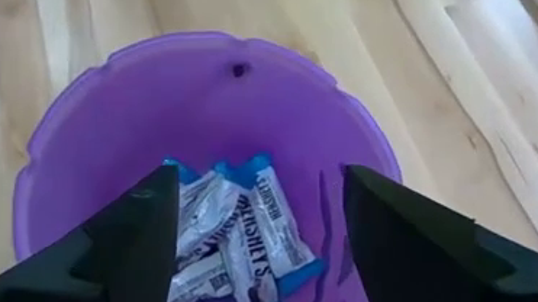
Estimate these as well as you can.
### Are my finger tips less than 14 cm off from the purple bucket at (203, 163)? True or false?
false

